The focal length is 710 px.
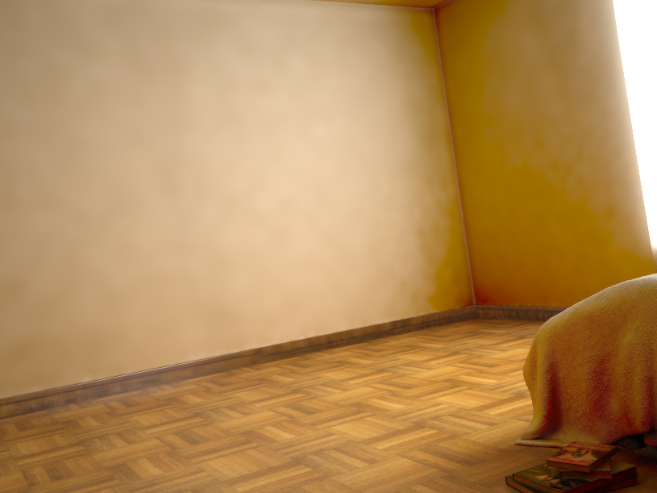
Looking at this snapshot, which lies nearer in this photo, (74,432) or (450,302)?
(74,432)

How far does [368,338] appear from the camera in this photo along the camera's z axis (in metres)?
5.11

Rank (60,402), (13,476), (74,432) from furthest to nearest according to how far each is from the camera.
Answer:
(60,402) → (74,432) → (13,476)

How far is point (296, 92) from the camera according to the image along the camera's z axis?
4.94 metres

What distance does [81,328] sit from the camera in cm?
417

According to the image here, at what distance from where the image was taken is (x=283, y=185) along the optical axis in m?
4.85

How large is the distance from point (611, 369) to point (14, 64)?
3.55m

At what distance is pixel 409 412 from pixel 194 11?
301 cm

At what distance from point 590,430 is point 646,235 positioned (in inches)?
90.5

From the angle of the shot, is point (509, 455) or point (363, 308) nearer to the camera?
point (509, 455)

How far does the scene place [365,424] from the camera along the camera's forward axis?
2880mm

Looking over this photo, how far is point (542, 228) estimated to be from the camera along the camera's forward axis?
193 inches

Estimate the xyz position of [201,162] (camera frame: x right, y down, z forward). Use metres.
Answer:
(-0.82, -0.54, 4.57)

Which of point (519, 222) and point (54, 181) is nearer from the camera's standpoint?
point (54, 181)

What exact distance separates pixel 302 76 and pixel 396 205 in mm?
1181

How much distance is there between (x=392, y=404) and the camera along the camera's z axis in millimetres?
3141

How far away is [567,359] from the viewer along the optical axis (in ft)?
7.60

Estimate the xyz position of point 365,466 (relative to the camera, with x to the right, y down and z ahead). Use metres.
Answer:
(0.12, 0.70, 2.36)

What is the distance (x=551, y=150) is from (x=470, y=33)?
117 centimetres

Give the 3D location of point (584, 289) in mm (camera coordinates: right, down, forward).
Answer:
(1655, 271, 4661)

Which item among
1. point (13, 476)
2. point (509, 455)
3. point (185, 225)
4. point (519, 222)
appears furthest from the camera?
point (519, 222)

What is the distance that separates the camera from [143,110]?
440 cm

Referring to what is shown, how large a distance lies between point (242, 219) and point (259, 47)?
1204 mm
